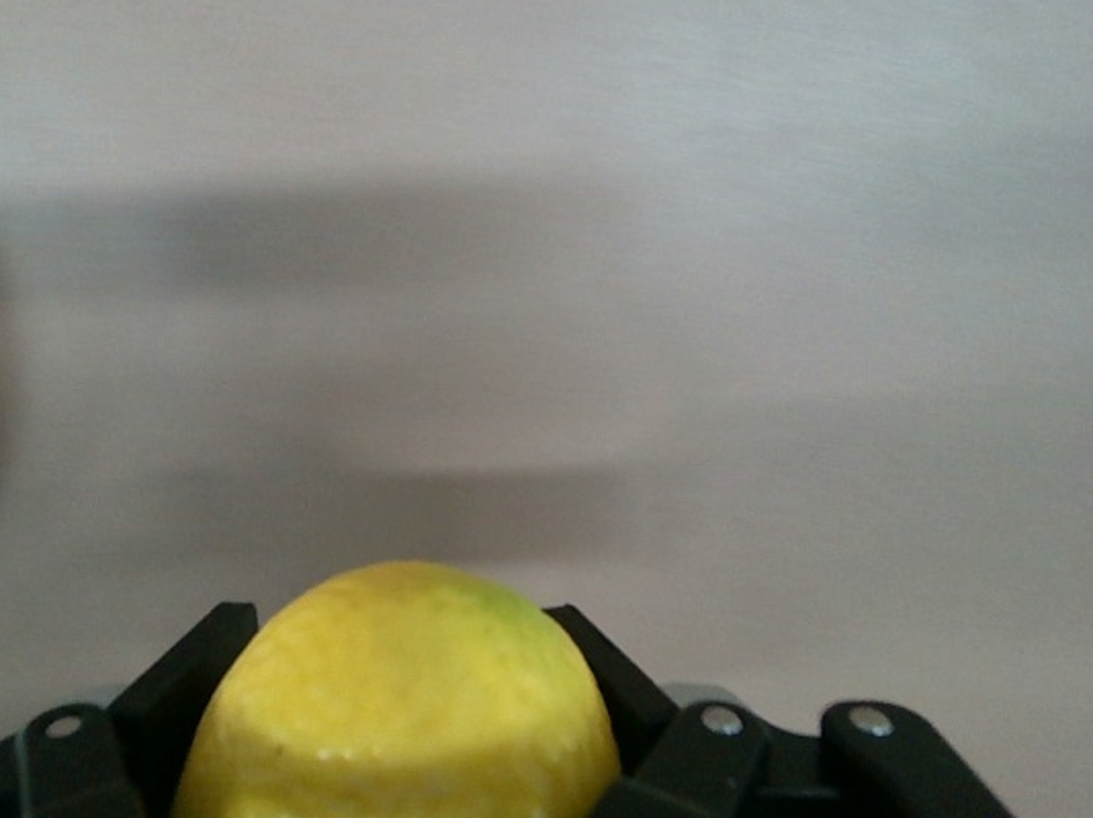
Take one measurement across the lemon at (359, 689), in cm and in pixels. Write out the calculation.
Actual size ≈ 5.5 cm
Edges: (217, 689), (596, 689)
Size in the image = 596 − 217 = 379 px
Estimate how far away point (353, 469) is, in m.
0.23
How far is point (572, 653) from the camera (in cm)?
11.8
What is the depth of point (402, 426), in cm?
22.9
